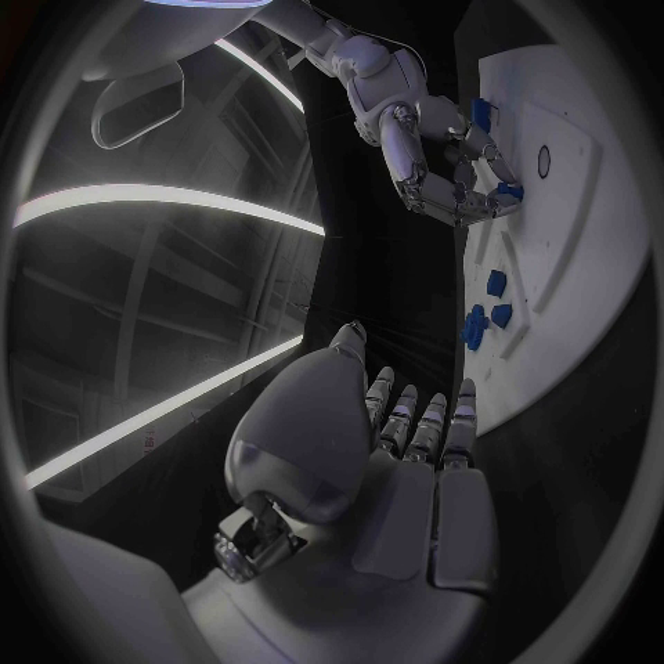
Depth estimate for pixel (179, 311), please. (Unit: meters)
1.671 m
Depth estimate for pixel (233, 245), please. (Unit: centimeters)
203.0 cm
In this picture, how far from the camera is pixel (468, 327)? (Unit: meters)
0.243 m
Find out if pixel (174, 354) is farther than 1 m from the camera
yes
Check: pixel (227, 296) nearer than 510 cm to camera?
yes
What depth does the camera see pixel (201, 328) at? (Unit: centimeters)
195.2 cm
